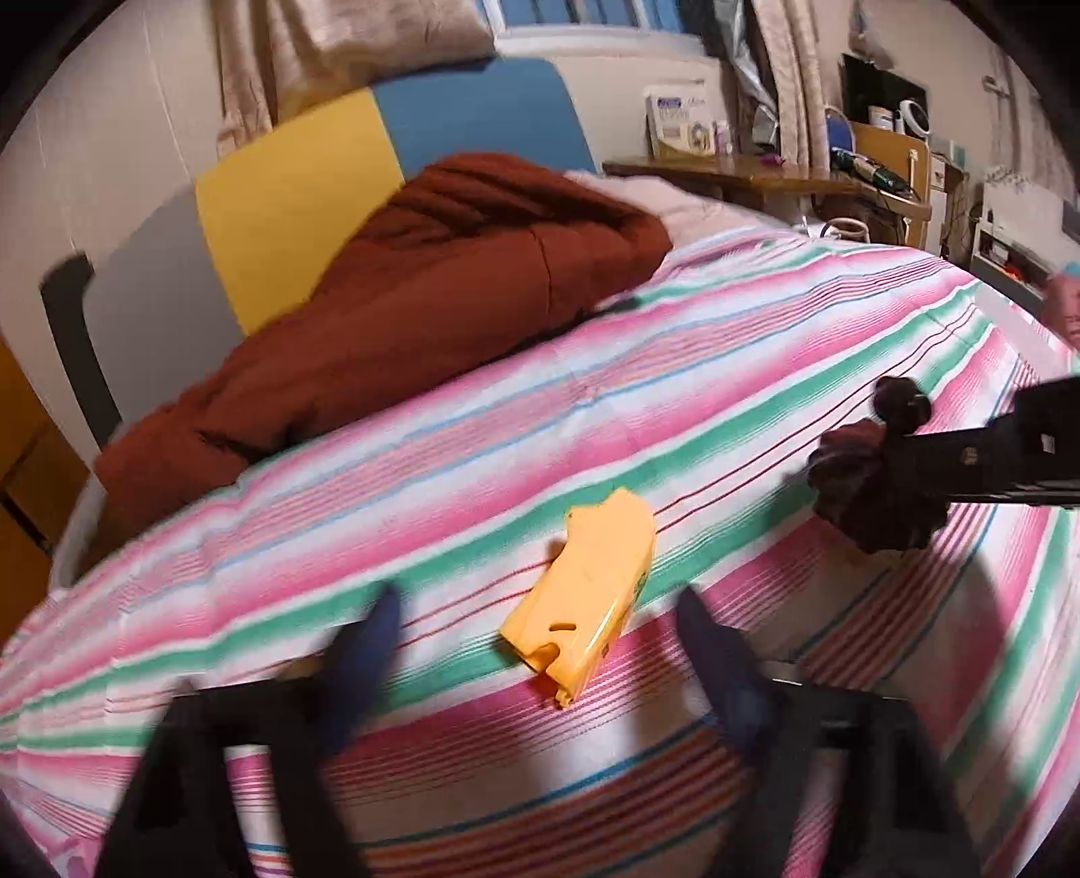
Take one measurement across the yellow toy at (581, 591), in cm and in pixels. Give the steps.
True size: about 2.8 cm
Edge pixels: (547, 571), (627, 618)
Apparent size = sqrt((627 - 547)^2 + (618 - 571)^2) = 93 px
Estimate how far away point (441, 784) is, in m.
0.100
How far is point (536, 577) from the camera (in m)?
0.148
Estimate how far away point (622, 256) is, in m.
0.225
